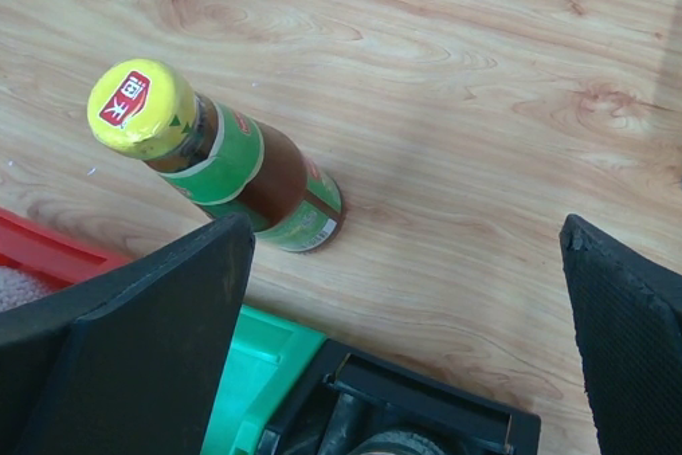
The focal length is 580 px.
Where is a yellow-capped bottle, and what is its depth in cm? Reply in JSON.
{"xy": [224, 156], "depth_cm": 22.0}
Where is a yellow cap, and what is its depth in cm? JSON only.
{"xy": [141, 98], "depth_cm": 18.5}
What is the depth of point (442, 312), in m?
0.338
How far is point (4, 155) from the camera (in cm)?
40.5
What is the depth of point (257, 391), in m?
0.282
